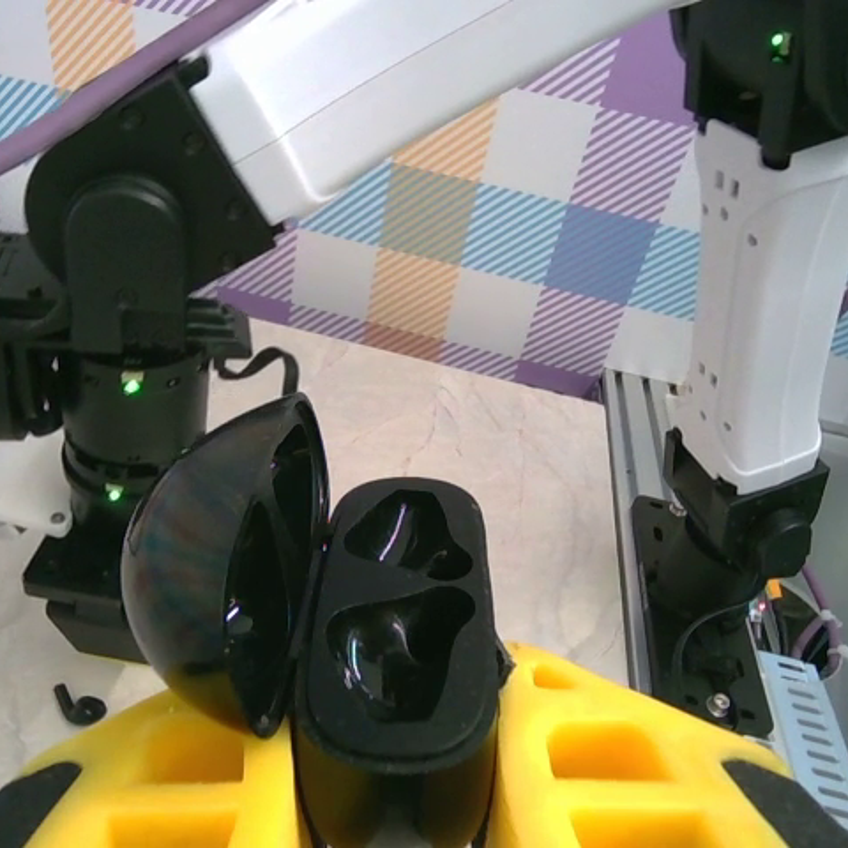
In reality, the lid is 2 cm wide.
Of the black glossy charging case and the earbud, the one sitting further away is the earbud.
The physical length of the lid comes to roughly 3 cm.
From where the picture was taken, the lid is about 7 cm away.
